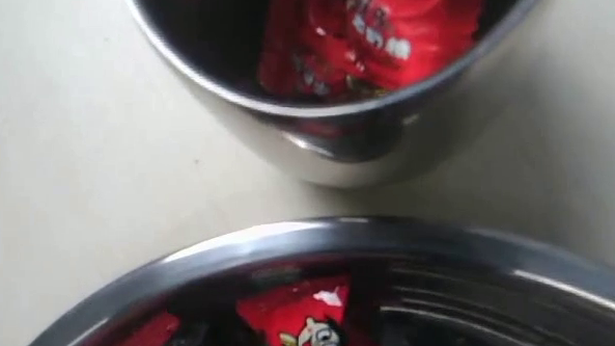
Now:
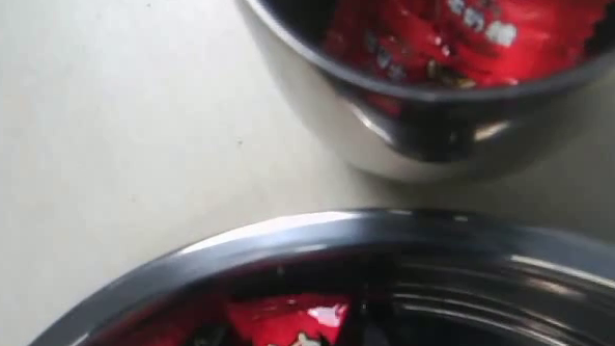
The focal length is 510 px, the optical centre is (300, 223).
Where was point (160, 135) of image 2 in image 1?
[123, 159]
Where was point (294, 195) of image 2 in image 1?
[250, 208]
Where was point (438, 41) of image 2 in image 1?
[352, 57]
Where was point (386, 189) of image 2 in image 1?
[335, 195]
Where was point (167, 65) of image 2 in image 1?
[127, 94]
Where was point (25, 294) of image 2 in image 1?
[4, 317]
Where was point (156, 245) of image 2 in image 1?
[124, 263]
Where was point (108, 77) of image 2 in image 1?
[73, 108]
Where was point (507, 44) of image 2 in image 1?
[405, 57]
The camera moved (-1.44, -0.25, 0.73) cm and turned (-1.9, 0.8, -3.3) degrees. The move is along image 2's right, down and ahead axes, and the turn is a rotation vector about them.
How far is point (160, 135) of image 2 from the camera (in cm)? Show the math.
Same point in image 1: (123, 159)
Lens distortion: small
With the camera's turn undone = (123, 159) rotated by (1.9, -0.8, 3.3) degrees = (119, 131)
Shift in x = 119 - 160 = -41 px
Pixels from centre = 119 - 300 = -181 px
Depth = (focal length * move right - pixels from centre * move ahead) / shift = (510 * (-1.44) - (-181) * 0.73) / (-41) = (-734.4 - (-132.13)) / (-41) = -602.27 / (-41) = 14.7 cm
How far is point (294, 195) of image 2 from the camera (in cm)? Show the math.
Same point in image 1: (250, 208)
Lens distortion: small
With the camera's turn undone = (250, 208) rotated by (1.9, -0.8, 3.3) degrees = (244, 188)
Shift in x = 244 - 294 = -50 px
Pixels from centre = 244 - 300 = -56 px
Depth = (focal length * move right - pixels from centre * move ahead) / shift = (510 * (-1.44) - (-56) * 0.73) / (-50) = (-734.4 - (-40.88)) / (-50) = -693.52 / (-50) = 13.9 cm
